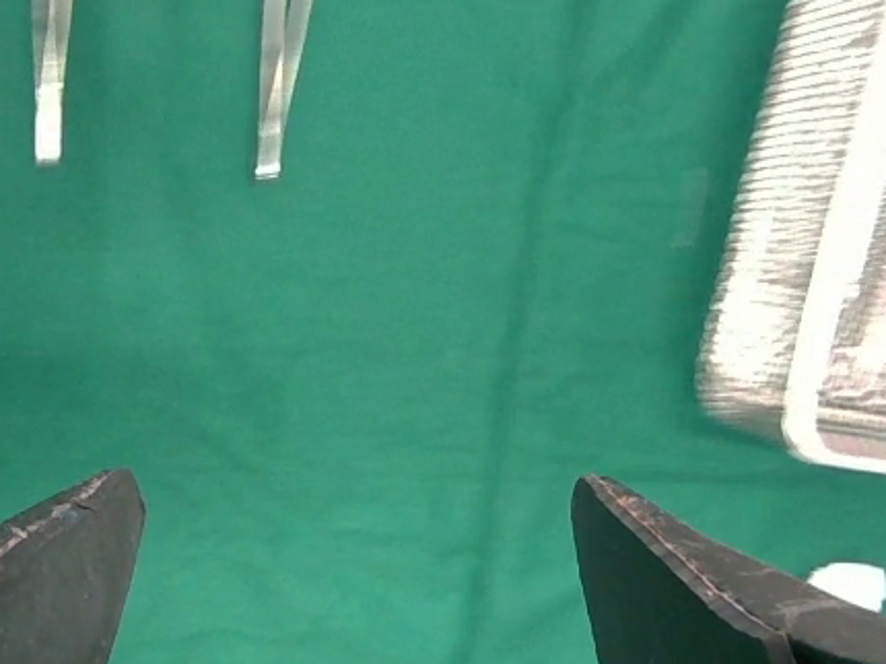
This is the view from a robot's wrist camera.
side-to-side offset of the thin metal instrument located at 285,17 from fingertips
3.3 centimeters to the left
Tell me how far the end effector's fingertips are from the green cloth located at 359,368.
Approximately 20.2 centimeters
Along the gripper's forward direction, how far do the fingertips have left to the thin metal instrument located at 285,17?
Approximately 22.6 centimeters
